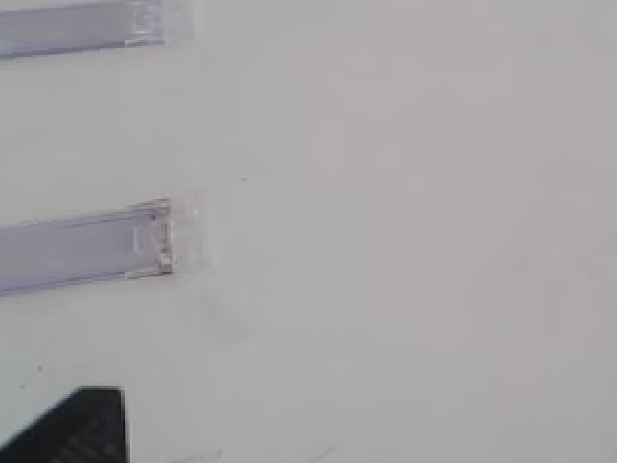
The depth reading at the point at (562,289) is 35 cm.
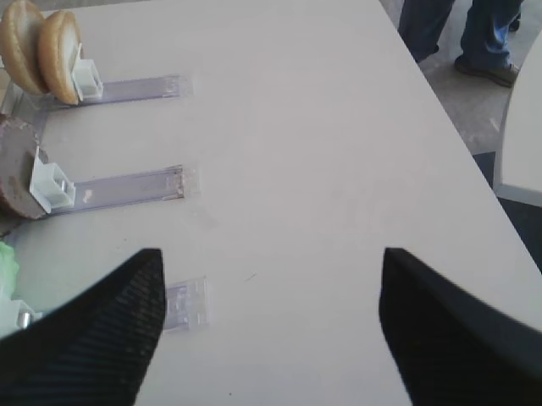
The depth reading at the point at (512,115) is 47 cm.
